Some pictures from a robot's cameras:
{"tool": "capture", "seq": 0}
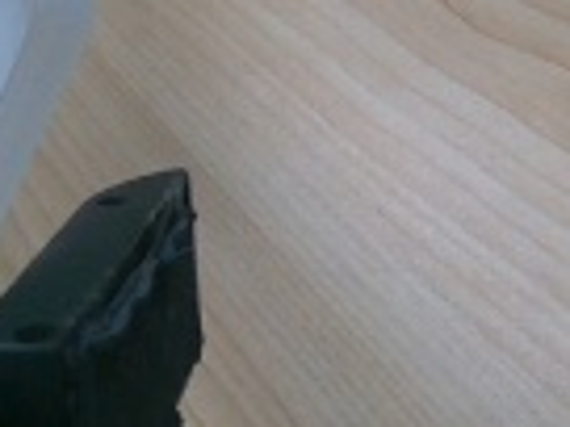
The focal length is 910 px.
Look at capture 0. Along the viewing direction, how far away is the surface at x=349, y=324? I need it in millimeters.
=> Around 161 millimetres
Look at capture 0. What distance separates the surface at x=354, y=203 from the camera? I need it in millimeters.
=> Around 176 millimetres
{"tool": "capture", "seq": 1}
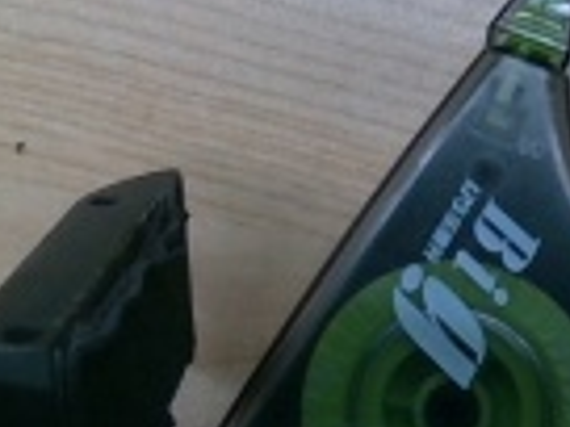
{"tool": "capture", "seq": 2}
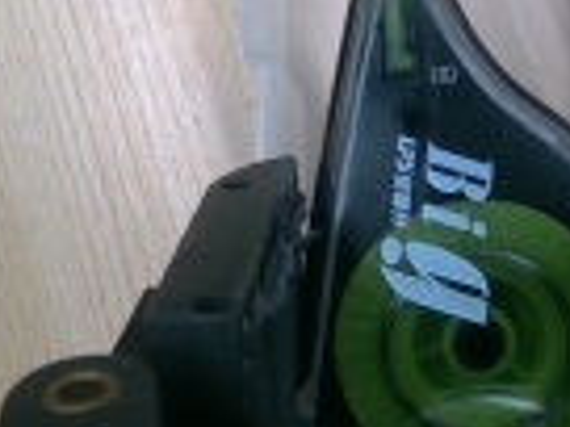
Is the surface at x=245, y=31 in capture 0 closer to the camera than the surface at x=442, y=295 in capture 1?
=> No
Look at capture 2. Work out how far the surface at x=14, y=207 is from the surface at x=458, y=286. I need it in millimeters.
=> Around 84 millimetres
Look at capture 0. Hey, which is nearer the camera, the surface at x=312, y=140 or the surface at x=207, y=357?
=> The surface at x=207, y=357
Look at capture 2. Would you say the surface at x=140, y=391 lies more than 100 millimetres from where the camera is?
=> No
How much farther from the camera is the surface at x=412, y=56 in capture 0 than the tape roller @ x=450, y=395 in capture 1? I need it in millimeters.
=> 105 millimetres
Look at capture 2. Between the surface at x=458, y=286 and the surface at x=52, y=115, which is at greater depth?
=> The surface at x=52, y=115
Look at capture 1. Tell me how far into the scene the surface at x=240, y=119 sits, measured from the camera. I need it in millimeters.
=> Around 116 millimetres
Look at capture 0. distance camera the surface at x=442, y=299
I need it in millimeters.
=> Around 162 millimetres
